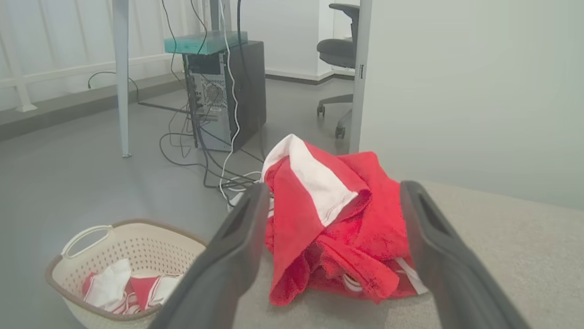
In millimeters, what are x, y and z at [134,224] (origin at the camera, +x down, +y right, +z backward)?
(147, -383, -863)

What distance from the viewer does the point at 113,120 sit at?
2.178m

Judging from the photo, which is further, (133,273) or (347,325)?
(133,273)

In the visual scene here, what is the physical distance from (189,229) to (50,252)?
0.382 m

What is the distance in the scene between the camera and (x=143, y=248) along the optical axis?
34.47 inches

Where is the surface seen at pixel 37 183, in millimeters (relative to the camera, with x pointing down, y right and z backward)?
(79, -1015, -1444)

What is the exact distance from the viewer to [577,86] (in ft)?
2.021

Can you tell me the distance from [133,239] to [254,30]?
9.256 ft

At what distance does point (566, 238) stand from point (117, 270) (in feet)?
2.807

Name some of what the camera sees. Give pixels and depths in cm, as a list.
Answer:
- garment (334, 226): 29.7 cm

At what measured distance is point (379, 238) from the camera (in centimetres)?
27.3

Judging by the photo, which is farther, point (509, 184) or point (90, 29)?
point (90, 29)

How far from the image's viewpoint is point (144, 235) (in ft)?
2.842

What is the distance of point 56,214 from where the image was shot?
48.37 inches

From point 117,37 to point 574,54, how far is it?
5.152 feet

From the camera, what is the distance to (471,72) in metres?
0.717

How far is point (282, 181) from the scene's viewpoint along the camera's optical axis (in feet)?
1.262

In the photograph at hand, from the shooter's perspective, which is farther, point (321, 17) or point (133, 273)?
point (321, 17)
